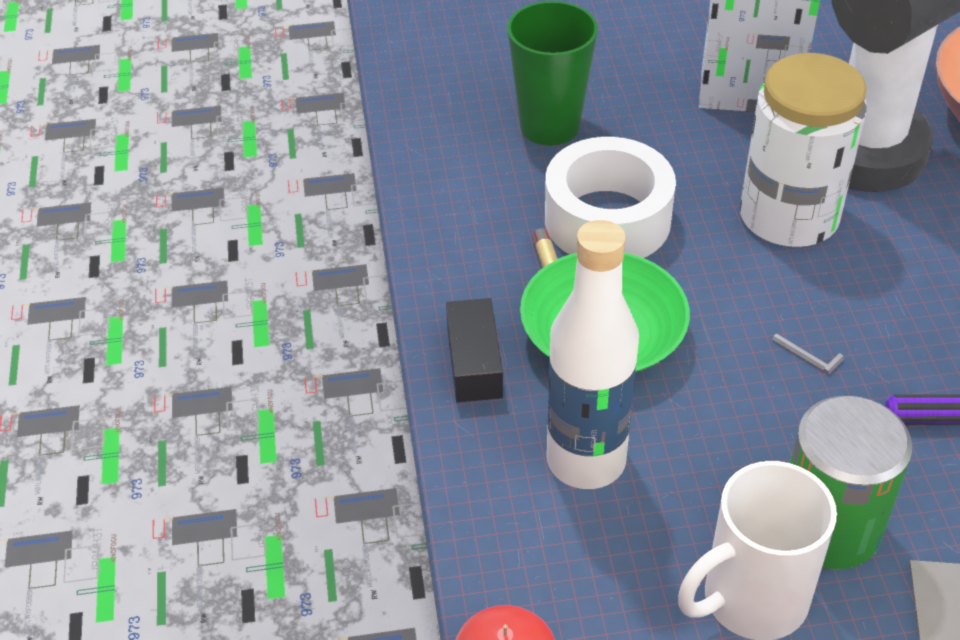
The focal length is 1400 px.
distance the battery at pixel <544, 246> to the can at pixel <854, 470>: 373 millimeters
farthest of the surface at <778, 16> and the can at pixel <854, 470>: the surface at <778, 16>
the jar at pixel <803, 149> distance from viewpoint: 1114 millimeters
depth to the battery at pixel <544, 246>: 1185 millimeters
